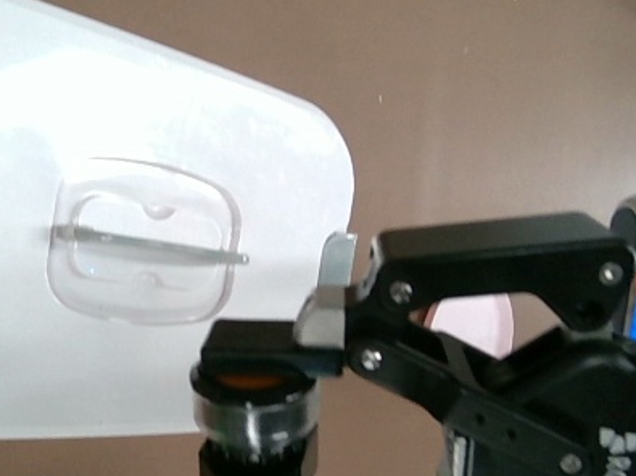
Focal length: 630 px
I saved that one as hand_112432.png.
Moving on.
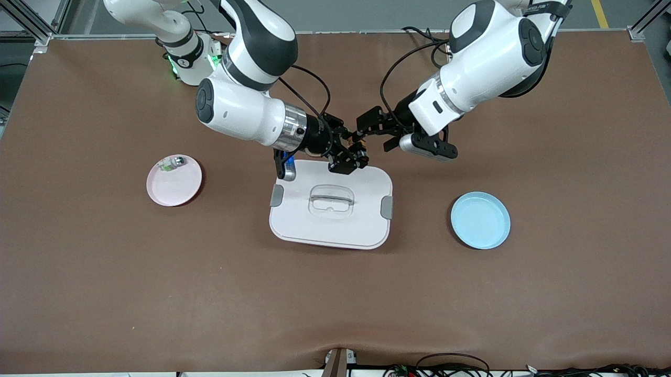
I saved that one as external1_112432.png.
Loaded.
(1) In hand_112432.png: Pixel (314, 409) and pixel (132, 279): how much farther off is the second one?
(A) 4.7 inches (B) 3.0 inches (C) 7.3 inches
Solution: C
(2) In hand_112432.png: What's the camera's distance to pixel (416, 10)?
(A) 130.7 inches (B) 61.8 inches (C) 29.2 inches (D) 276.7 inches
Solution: C
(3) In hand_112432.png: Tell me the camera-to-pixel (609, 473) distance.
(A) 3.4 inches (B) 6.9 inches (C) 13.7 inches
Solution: B
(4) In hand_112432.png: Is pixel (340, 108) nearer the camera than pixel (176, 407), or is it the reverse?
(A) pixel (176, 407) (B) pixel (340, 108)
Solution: A
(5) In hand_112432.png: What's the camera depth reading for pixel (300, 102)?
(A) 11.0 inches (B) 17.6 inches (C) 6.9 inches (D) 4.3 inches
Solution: B
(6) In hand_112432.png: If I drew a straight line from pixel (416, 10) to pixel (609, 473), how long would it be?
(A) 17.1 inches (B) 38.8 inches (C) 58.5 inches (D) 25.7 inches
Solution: D
